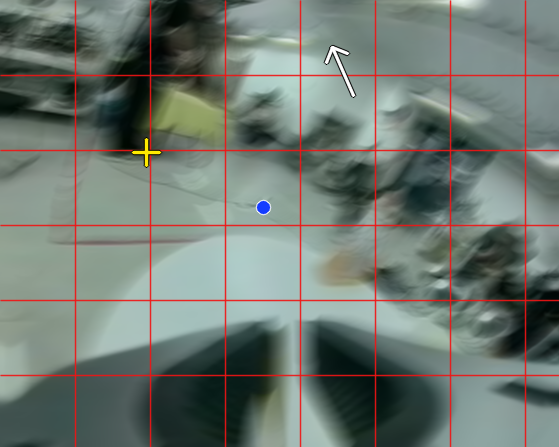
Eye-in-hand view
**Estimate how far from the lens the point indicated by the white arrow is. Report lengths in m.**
3.9

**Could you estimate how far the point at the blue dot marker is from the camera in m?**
2.1

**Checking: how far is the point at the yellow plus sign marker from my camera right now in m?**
1.9

